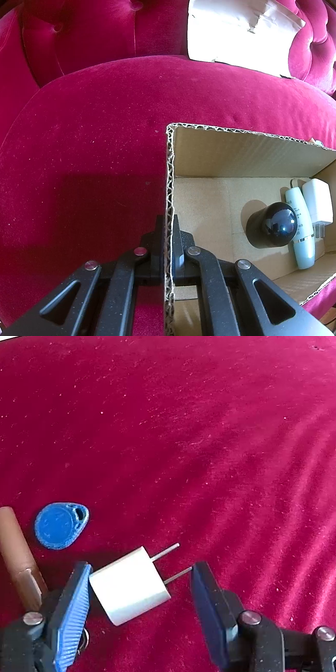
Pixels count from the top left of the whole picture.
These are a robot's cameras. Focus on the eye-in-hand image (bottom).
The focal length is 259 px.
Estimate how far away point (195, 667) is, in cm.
12.0
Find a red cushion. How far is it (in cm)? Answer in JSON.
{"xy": [254, 444], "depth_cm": 16.4}
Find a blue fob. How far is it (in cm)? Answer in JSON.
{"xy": [61, 526], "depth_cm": 14.3}
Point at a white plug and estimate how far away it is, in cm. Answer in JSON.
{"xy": [129, 586], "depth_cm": 11.0}
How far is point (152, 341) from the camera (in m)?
0.201
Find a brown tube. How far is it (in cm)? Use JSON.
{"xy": [16, 552], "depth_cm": 12.9}
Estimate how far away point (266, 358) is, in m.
0.196
